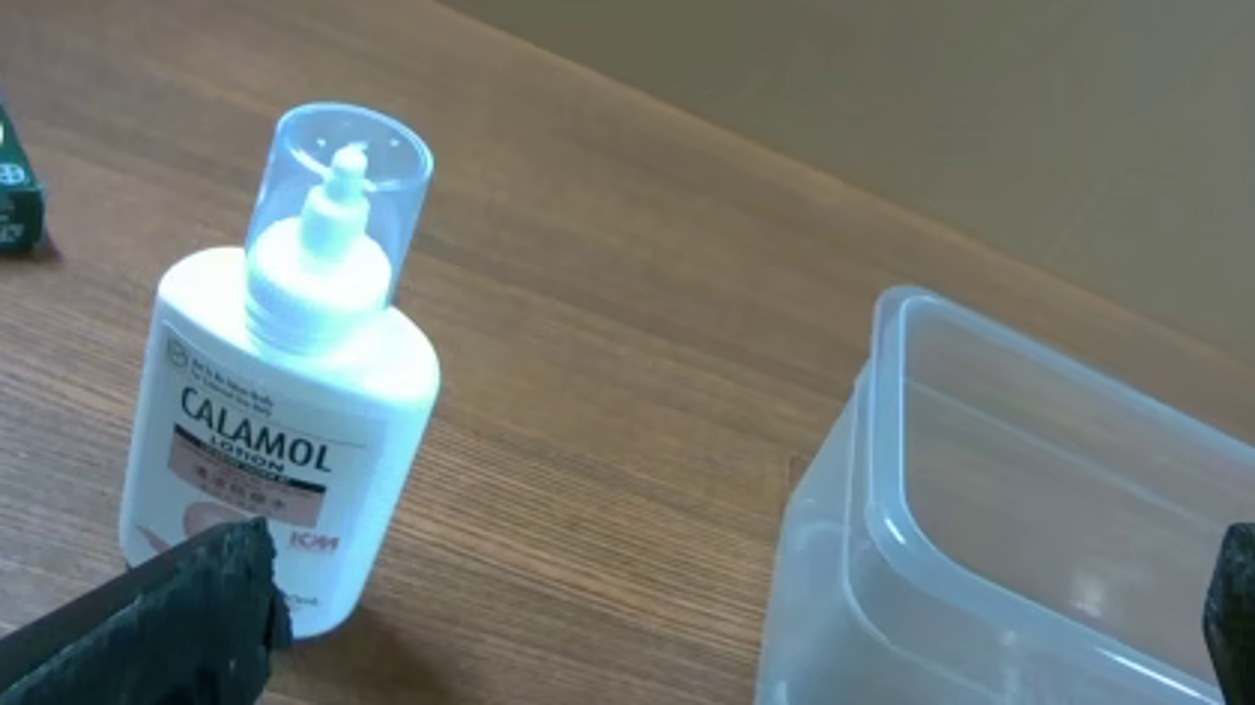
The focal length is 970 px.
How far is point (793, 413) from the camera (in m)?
0.413
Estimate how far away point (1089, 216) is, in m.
0.650
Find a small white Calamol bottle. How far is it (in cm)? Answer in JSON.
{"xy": [291, 371], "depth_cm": 19.3}
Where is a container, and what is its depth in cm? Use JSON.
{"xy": [1017, 506], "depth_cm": 36.7}
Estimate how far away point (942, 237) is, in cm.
63.8
